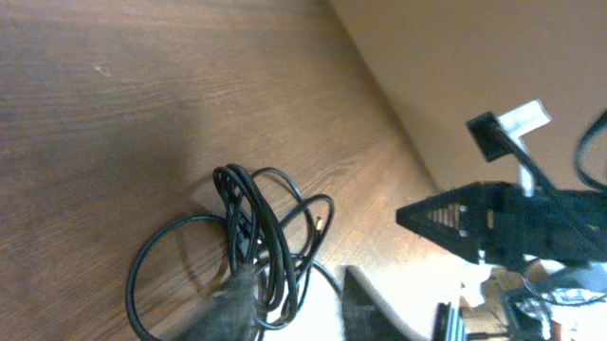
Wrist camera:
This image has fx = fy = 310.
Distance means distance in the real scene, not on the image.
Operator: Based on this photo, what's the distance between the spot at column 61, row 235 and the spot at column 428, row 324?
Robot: About 54 cm apart.
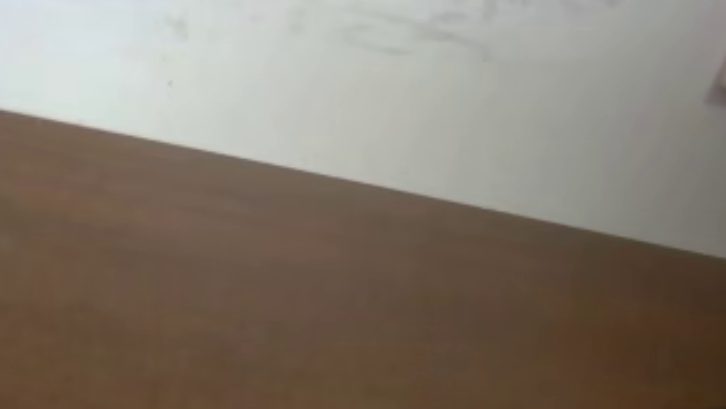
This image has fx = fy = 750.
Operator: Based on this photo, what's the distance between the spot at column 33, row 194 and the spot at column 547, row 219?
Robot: About 42 cm apart.
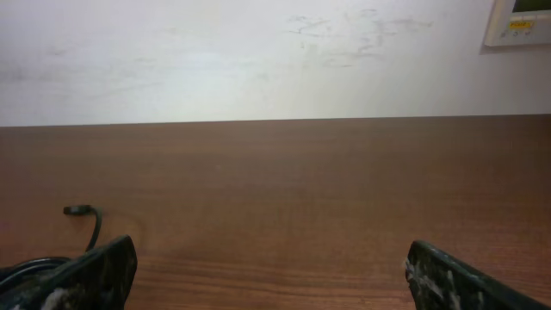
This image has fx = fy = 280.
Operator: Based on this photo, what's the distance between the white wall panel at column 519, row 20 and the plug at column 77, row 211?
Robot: About 77 cm apart.
